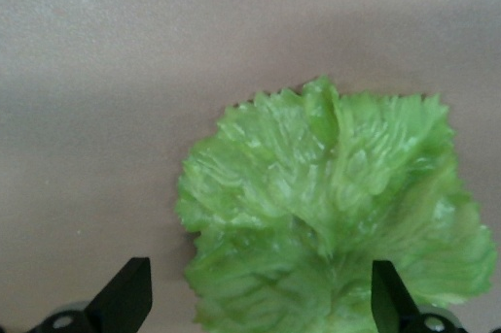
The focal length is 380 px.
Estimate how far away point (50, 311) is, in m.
0.17
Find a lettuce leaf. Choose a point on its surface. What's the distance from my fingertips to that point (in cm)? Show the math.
Where the fingertips would meet: pixel (264, 268), depth ≈ 16.4 cm
Lettuce leaf: pixel (313, 183), depth ≈ 14.4 cm
Ahead = object depth - fingertip depth = 14.4 - 16.4 = -2.0 cm
Right of the fingertips ≈ 2.0 cm
Down from the fingertips ≈ -4.0 cm
Distance = √(ahead² + right² + down²) = √((-2.0)² + 2.0² + (-4.0)²) = 4.9 cm
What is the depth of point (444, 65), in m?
0.14
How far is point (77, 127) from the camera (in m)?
0.15
